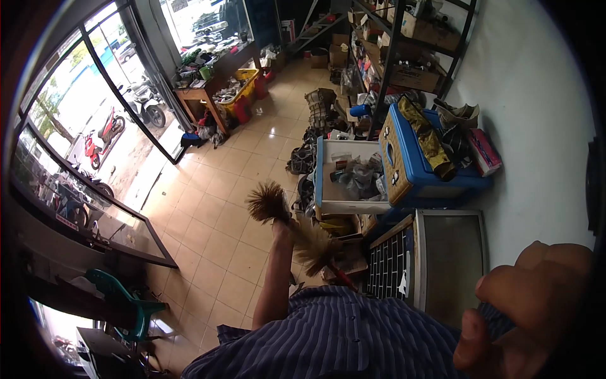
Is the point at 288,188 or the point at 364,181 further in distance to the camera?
the point at 288,188

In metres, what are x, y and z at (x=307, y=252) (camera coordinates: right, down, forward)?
(0.002, 0.179, 0.507)

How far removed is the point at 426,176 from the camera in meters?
0.59

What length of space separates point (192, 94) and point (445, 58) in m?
2.35

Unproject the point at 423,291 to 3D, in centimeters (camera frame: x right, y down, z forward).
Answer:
(40.4, 36.3, 51.0)

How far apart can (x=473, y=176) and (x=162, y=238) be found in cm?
271.5

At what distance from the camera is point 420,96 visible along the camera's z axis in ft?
3.88

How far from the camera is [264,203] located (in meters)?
0.59

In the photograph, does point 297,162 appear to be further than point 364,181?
Yes

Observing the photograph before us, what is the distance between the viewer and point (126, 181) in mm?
2724

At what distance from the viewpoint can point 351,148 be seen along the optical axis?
107.0cm

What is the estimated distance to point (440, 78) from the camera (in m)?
0.80

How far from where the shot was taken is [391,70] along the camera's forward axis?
85.2 centimetres

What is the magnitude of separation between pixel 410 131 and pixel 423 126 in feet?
0.21

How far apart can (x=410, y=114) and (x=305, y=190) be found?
1.12 metres

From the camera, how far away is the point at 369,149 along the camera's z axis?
1.07 metres

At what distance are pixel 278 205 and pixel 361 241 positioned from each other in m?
1.01

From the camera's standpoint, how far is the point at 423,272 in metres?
0.54

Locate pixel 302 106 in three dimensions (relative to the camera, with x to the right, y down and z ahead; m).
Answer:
(-0.059, -1.053, 2.429)

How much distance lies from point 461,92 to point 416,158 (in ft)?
2.18
